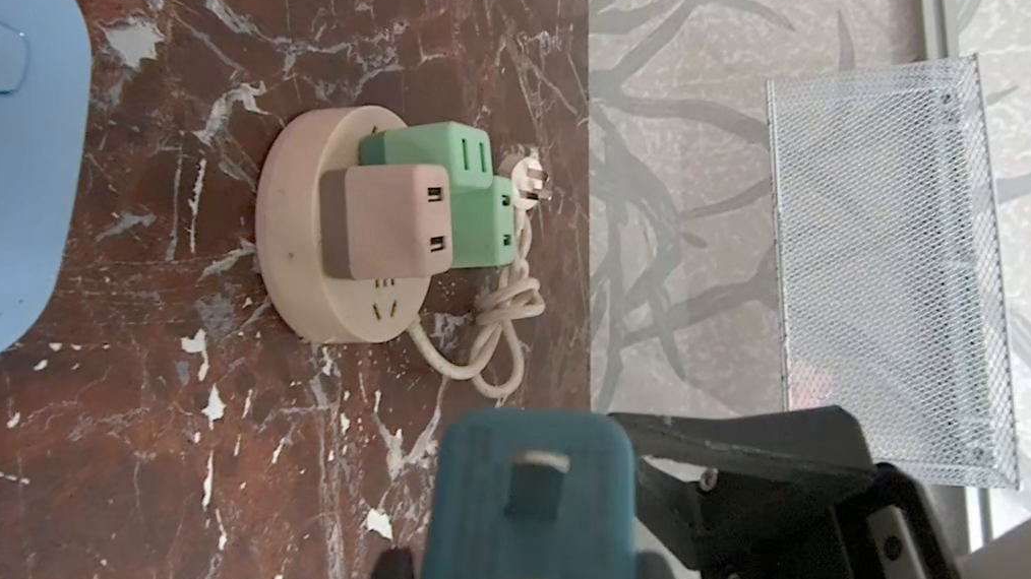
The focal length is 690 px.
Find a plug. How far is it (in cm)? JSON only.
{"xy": [382, 206], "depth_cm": 25.9}
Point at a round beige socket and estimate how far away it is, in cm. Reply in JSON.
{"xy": [336, 312], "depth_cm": 27.9}
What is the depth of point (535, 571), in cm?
8.2
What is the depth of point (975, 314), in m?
0.606
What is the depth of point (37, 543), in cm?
19.3
